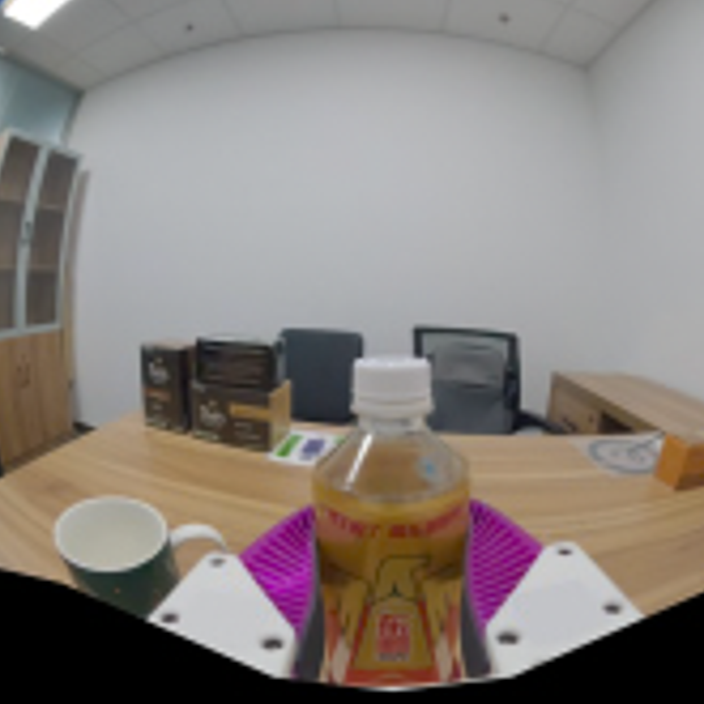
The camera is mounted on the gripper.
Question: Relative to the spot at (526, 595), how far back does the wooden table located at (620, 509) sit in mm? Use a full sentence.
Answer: The wooden table located at (620, 509) is more remote from the camera than the spot at (526, 595) by 292 mm.

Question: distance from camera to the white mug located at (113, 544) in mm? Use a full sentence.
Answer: The depth of the white mug located at (113, 544) is 204 mm.

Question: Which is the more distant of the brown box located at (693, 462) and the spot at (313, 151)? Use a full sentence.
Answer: When the brown box located at (693, 462) and the spot at (313, 151) are compared by camera distance, the farther is the spot at (313, 151).

